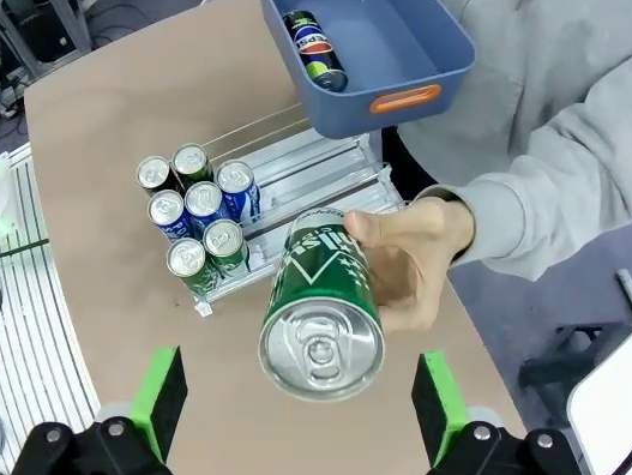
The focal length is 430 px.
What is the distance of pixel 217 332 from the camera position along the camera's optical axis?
2.116ft

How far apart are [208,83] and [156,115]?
0.121 metres

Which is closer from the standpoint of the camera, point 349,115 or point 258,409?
point 349,115

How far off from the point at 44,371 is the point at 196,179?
20.97 inches

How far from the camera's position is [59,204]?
0.708 meters

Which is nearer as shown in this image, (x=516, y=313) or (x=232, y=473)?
(x=232, y=473)

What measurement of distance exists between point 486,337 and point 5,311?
1.569 metres

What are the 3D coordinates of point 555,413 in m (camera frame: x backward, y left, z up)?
(-1.428, -0.960, -0.688)

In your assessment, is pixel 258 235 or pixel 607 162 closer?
pixel 607 162

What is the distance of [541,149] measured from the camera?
0.429 m

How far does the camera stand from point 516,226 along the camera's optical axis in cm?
35.4

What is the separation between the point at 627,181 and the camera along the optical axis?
0.389 m

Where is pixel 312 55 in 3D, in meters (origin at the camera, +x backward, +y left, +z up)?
(-0.446, 0.002, 0.199)

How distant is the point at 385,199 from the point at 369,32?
28.1cm

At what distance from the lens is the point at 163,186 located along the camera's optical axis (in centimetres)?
59.4

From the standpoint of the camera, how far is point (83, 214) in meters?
0.703

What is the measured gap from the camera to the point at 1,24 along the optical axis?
128.9 centimetres

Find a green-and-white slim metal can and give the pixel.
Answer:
(321, 314)
